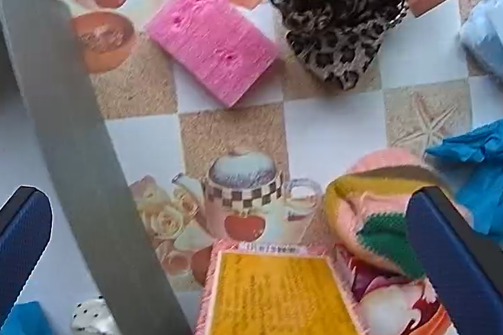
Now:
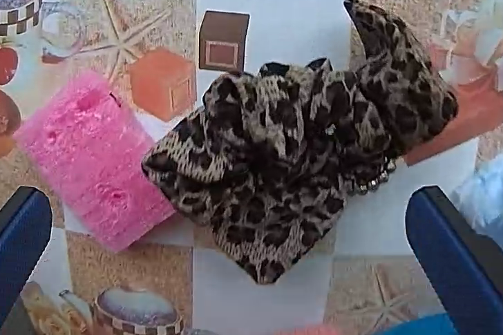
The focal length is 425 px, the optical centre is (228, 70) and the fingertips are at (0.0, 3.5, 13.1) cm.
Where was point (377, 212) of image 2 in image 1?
[404, 52]
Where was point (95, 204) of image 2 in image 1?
[214, 65]
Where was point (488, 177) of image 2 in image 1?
[474, 17]
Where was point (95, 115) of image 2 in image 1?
[209, 0]
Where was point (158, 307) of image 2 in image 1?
[260, 165]
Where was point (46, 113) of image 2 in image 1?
[169, 8]
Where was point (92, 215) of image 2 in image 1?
[213, 75]
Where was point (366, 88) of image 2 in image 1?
out of view
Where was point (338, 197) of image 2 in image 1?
[379, 24]
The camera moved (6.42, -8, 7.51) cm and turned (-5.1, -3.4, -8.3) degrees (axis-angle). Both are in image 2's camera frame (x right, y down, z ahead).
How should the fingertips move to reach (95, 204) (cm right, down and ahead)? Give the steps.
In image 1: (214, 65)
Lens distortion: large, but it mostly cancels out here
Without the rotation = (214, 65) rotated by (5.1, 3.4, 8.3) degrees = (243, 27)
Parallax in y = 27 - 204 = -177 px
Pixels from centre = 27 - 70 = -43 px
Depth = (focal length × move down - pixels from centre × move ahead) / parallax = (425 × (-8) - (-43) × 7.51) / (-177) = (-3400 - (-322.93)) / (-177) = -3077.07 / (-177) = 17.4 cm
Right of the camera ≈ -5.8 cm
Down from the camera ≈ 5.9 cm
Offset = (right, down, depth) - fingertips = (-5.8, 5.9, 17.4) - (0.0, 3.5, 13.1) = (-5.8, 2.4, 4.3) cm
Would the fingertips close on that exact spot? no
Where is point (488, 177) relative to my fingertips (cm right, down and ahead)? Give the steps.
In image 1: (474, 17)
Lens distortion: too large to triangulate
Estimated depth ≈ 15.7 cm
Right of the camera ≈ 11.5 cm
Down from the camera ≈ 4.7 cm
Offset = (right, down, depth) - fingertips = (11.5, 4.7, 15.7) - (0.0, 3.5, 13.1) = (11.5, 1.2, 2.6) cm
Would the fingertips close on that exact spot? no
